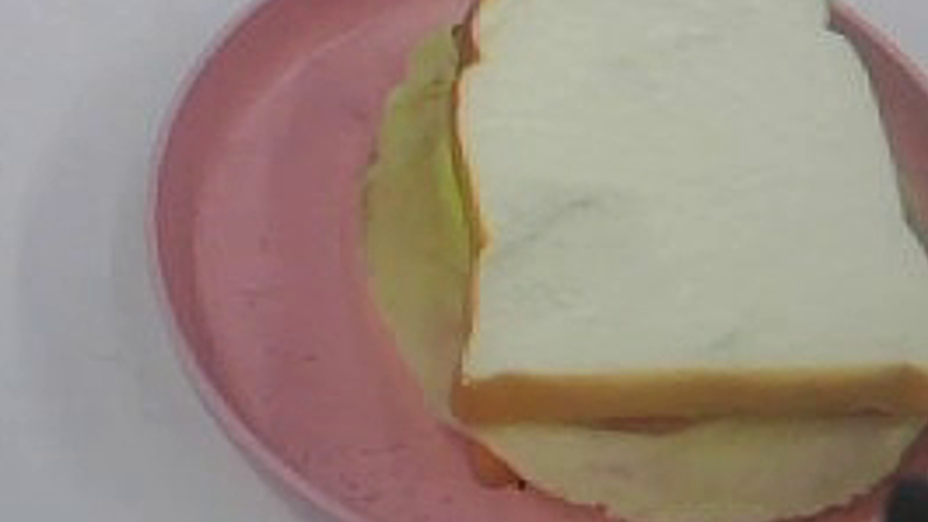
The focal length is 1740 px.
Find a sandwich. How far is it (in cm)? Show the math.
Location: (653, 275)
Endpoints: (394, 336), (892, 159)
Span in pixels = sqrt((892 - 394)^2 + (336 - 159)^2) = 529 px
Physical span: about 12.6 cm
Distance from the camera = focal length * physical span / span in pixels = 1740 * 12.6 / 529 = 41.4 cm
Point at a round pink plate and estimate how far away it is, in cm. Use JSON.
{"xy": [271, 134], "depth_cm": 47.4}
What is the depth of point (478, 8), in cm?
44.8
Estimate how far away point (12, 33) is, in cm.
49.5
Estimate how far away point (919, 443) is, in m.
0.397
